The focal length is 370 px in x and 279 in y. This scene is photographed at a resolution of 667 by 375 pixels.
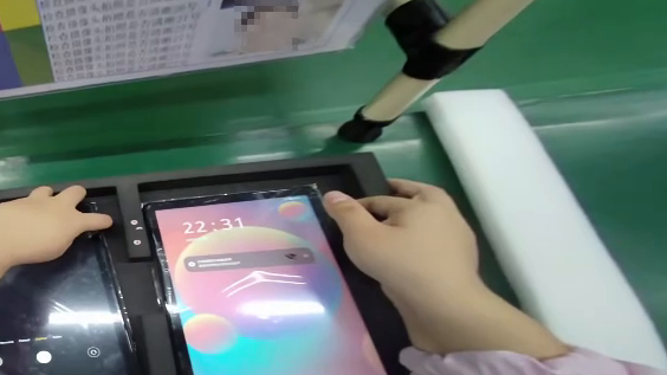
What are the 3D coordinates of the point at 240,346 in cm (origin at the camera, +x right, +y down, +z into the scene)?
(-4.7, 17.2, 33.0)

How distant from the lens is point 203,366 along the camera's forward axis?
1.010 feet

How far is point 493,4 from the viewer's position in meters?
0.373

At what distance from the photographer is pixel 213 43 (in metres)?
0.287

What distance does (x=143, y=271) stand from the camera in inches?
13.14

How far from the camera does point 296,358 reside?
1.129 ft

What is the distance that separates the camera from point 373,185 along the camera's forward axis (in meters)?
0.443

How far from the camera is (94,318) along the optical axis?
11.23 inches

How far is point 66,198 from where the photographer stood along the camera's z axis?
0.921ft

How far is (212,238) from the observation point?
1.221 ft
